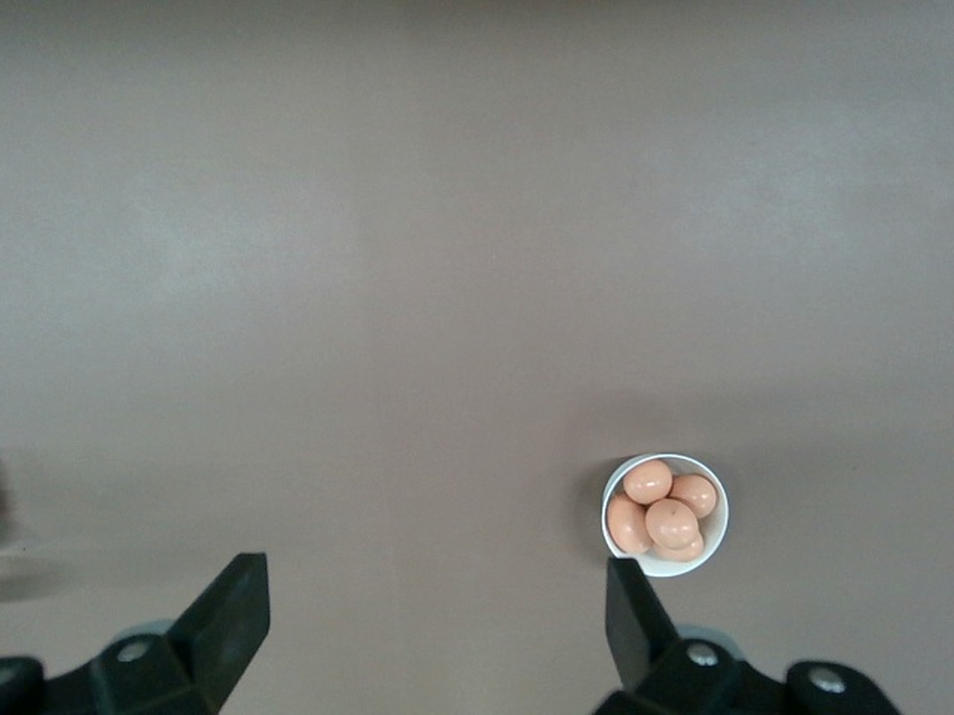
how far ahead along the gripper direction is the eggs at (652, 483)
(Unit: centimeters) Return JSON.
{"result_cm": 35.3}

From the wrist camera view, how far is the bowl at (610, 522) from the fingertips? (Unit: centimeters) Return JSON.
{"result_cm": 41.4}

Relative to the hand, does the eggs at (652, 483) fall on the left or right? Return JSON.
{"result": "right"}

